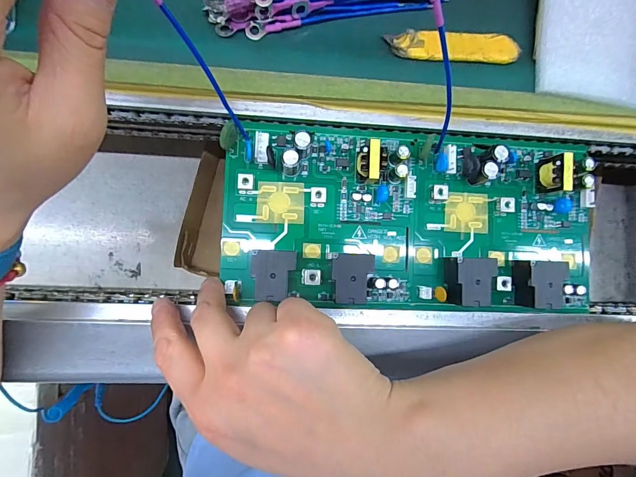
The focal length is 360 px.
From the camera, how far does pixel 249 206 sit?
0.778 ft

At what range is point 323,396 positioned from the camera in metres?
0.148

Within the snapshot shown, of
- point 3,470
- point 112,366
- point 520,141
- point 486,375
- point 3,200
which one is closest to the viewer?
point 3,200

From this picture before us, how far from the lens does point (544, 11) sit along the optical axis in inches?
9.50

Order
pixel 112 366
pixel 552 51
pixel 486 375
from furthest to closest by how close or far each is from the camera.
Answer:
pixel 552 51
pixel 112 366
pixel 486 375

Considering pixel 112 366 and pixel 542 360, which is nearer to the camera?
pixel 542 360

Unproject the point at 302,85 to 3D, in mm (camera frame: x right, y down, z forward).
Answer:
(-10, -99, 230)

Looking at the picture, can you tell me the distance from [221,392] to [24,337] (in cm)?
13.7

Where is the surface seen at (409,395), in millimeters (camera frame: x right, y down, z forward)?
(40, 68, 154)

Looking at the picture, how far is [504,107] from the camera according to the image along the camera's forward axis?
0.241 m

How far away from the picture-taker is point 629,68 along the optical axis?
244mm

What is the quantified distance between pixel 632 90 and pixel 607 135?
31mm

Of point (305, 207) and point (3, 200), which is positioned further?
point (305, 207)

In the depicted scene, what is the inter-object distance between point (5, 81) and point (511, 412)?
0.222 m

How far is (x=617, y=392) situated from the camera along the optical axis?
0.532 ft

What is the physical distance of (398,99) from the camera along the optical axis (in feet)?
0.770

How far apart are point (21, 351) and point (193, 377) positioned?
0.389ft

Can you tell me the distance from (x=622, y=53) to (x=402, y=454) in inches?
11.52

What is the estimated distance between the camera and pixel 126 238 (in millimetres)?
327

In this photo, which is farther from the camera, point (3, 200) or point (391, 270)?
point (391, 270)

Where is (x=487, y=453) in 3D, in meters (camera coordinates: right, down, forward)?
(0.070, 0.088, 0.146)

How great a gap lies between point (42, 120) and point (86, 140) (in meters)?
0.015

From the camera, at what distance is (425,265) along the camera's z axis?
24.6cm
